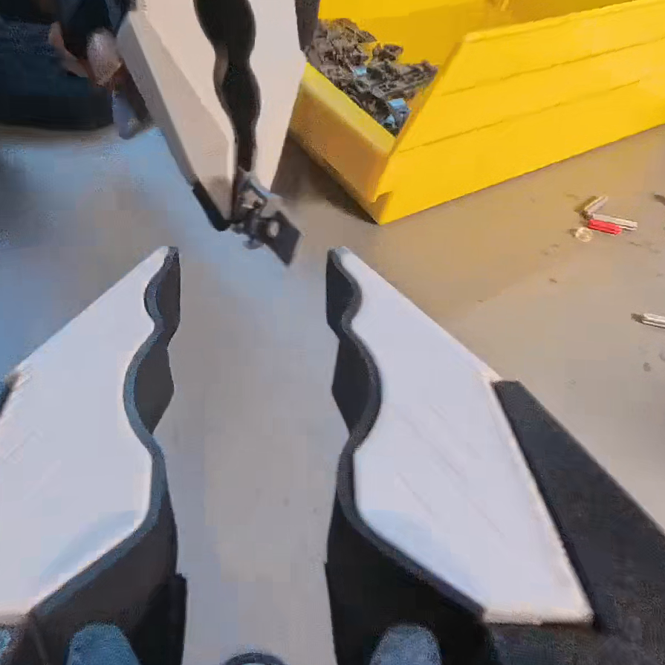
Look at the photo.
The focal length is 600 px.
The vector from the surface at 223,577 to the surface at 571,4 has a length of 47cm.
Depth comparison of the surface at 278,598 and the surface at 571,4: the farther is the surface at 571,4.
The surface at 223,577 is at a depth of 18cm.
From the viewpoint of this photo, the surface at 594,235 is 33cm away.
